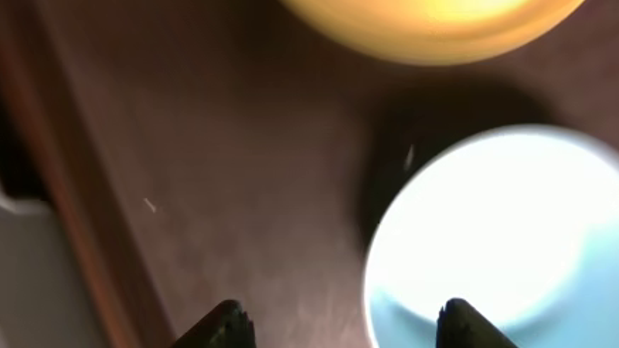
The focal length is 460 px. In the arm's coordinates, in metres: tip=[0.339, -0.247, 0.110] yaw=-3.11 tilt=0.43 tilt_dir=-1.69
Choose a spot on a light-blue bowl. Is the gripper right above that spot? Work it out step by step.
Light-blue bowl: pixel (597, 343)
Going straight down, the gripper lands at: (317, 226)
Gap right in the picture ≈ 0.120 m
Gap up in the picture ≈ -0.046 m
Picture right, in the arm's axes = (cos(yaw), sin(yaw)) = (cos(-3.11), sin(-3.11)) = (-1.000, -0.032)
Picture up, in the arm's axes = (-sin(yaw), cos(yaw)) = (0.032, -1.000)
Move = gap right * picture right + gap up * picture up = 0.120 * (-1.000, -0.032) + (-0.046) * (0.032, -1.000) = (-0.121, 0.042) m
Goal = tip + move = (0.339, -0.247) + (-0.121, 0.042) = (0.218, -0.205) m
Distance to move = sqrt((-0.121)^2 + 0.042^2) = 0.128 m
Lined up (within 0.02 m)? 0.128 >= 0.02, so no
